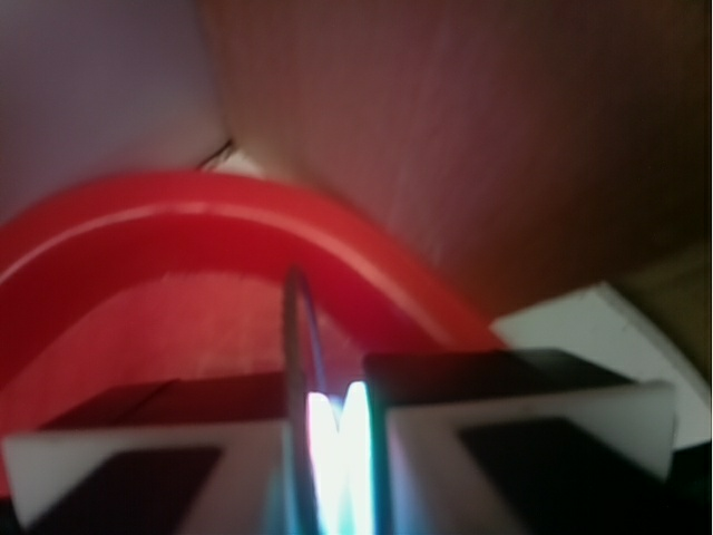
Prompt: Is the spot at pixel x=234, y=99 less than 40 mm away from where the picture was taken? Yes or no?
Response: No.

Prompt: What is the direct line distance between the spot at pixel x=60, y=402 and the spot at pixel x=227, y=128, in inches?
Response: 3.0 in.

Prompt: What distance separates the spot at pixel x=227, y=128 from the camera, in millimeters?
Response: 97 mm.

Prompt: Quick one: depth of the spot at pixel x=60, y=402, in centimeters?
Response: 7.2 cm.

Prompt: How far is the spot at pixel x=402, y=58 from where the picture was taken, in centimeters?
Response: 4.1 cm.

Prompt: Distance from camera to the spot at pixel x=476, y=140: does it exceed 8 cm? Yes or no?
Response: No.

